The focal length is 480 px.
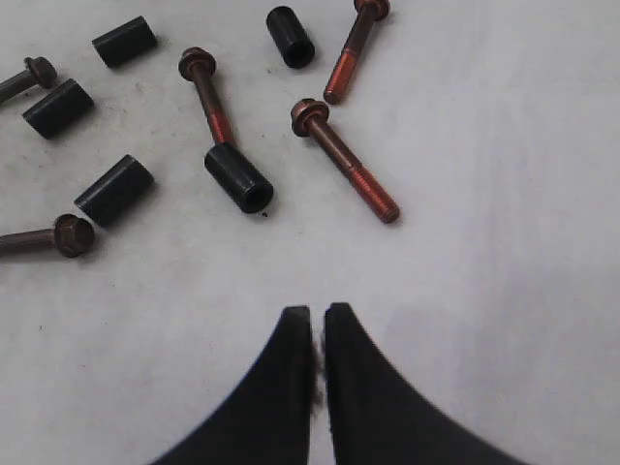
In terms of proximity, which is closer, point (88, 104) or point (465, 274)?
point (465, 274)

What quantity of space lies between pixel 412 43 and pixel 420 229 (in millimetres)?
115

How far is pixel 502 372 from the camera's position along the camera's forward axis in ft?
0.537

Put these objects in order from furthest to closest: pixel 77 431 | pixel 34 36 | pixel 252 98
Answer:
pixel 34 36 → pixel 252 98 → pixel 77 431

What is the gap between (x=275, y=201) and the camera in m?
0.221

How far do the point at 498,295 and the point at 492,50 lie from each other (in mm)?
132

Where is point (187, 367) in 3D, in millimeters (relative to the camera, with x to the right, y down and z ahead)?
(-49, 59, 187)

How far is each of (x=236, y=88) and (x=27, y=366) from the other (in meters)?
0.168

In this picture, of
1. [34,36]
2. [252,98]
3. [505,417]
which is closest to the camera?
[505,417]

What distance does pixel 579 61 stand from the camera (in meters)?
0.228

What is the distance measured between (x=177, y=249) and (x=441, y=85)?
0.150m

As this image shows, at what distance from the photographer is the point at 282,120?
0.809 ft

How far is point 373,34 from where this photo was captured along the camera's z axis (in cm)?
26.8

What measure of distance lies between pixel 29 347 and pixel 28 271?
1.54 inches

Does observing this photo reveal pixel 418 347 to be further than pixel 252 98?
No

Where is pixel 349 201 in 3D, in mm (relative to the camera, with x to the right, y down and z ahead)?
(16, -7, 213)

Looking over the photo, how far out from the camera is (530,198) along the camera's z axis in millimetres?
196

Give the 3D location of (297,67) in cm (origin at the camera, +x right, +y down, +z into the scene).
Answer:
(-0.9, -8.2, 26.3)

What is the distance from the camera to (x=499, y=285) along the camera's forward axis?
0.180 m

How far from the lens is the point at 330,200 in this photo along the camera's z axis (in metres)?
0.215

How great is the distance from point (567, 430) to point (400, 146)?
12.9 cm

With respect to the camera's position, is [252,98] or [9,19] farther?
[9,19]

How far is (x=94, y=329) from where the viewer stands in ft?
0.669
